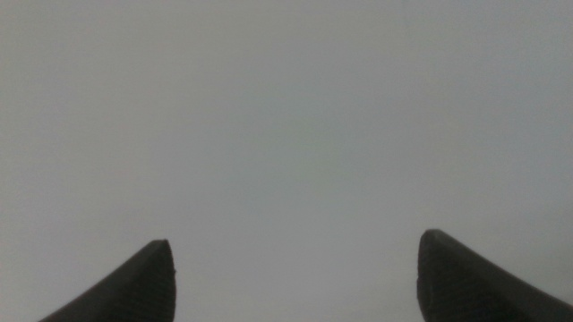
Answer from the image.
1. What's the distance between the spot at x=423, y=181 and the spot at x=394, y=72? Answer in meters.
0.142 m
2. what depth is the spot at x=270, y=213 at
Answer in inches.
19.1 in
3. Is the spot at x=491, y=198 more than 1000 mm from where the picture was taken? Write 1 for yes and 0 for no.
0
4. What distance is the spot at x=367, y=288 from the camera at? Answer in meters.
0.544 m
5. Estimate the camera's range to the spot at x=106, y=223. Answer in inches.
18.3 in
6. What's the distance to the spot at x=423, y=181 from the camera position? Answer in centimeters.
50.9 cm
